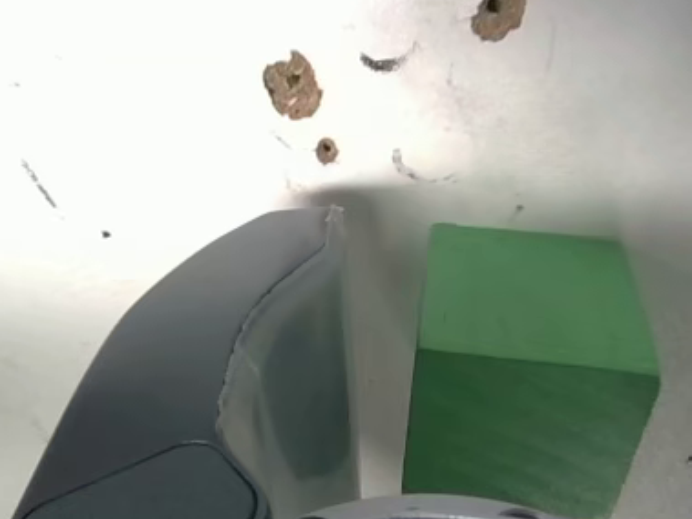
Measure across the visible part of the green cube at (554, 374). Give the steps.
Real size ≈ 3.7 cm
Opposite edges: (417, 358), (658, 387)
Apparent size = √((658 - 417)² + (387 - 358)²) = 243 px
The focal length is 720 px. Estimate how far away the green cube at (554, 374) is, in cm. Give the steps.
Depth = focal length × real size / apparent size = 720 × 3.7 / 243 = 11.0 cm
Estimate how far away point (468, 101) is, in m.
0.13
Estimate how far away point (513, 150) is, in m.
0.13
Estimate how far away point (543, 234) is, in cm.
14.2
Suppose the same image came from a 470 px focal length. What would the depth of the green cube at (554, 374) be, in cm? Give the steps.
Depth = focal length × real size / apparent size = 470 × 3.7 / 243 = 7.2 cm
